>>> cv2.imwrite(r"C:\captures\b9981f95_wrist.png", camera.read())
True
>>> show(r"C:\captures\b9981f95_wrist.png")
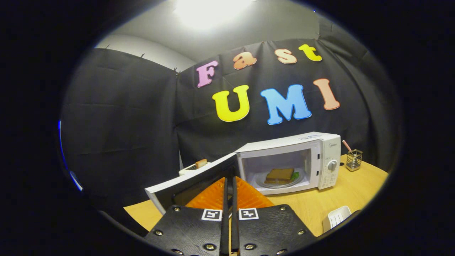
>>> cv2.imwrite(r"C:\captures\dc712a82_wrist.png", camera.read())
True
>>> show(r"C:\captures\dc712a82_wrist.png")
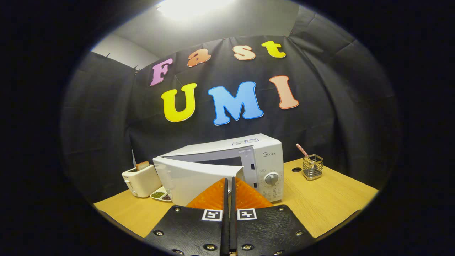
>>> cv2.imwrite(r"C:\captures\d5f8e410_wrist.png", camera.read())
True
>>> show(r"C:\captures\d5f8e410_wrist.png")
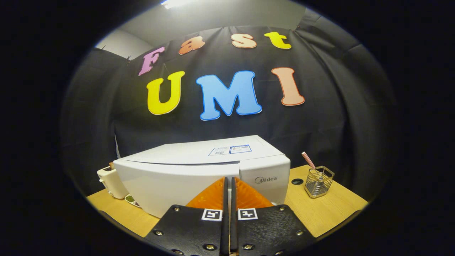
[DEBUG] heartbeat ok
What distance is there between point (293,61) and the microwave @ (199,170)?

approximately 85 cm

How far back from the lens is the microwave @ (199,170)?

approximately 16 cm

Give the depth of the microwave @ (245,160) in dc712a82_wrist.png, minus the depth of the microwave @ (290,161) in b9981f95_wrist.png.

-24 cm

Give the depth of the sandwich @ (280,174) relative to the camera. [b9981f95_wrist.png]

approximately 46 cm

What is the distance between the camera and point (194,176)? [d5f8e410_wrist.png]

approximately 15 cm

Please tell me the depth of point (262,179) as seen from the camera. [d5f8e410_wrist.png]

approximately 15 cm

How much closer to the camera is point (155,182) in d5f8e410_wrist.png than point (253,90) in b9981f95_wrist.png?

69 cm

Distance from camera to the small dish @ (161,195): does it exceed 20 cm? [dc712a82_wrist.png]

yes

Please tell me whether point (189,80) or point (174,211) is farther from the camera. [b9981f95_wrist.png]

point (189,80)

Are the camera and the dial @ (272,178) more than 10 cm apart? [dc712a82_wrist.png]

yes

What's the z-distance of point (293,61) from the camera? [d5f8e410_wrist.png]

approximately 55 cm

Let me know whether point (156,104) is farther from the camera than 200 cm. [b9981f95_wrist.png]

no

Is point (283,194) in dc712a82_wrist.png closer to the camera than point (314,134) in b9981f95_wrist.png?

yes

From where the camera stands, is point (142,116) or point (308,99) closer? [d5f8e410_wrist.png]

point (308,99)

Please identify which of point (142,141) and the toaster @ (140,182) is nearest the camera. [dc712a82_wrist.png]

the toaster @ (140,182)

